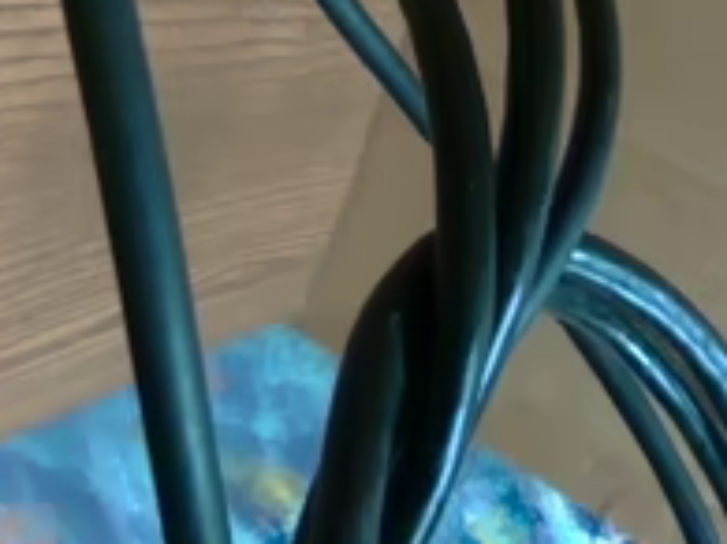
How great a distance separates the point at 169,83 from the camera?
21.52 inches

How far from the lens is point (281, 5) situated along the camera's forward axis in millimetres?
599

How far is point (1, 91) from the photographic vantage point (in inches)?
17.91

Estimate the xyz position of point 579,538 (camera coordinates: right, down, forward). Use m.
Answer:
(0.141, 0.174, 0.782)

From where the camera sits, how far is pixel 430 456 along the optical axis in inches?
3.73

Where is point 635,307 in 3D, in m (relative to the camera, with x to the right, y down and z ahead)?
(0.026, 0.003, 0.115)

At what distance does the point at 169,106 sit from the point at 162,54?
0.030m

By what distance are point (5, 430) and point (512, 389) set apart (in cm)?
32.9

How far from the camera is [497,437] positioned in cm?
77.8

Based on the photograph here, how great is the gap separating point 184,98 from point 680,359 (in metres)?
0.467

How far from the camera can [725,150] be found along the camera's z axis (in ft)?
2.215

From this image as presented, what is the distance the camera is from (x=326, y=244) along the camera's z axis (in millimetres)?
795

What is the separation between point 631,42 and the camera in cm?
68.8

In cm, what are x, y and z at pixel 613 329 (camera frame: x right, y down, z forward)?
(2.4, 0.6, 11.7)

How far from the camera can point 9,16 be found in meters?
0.438

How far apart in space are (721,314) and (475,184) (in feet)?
2.060
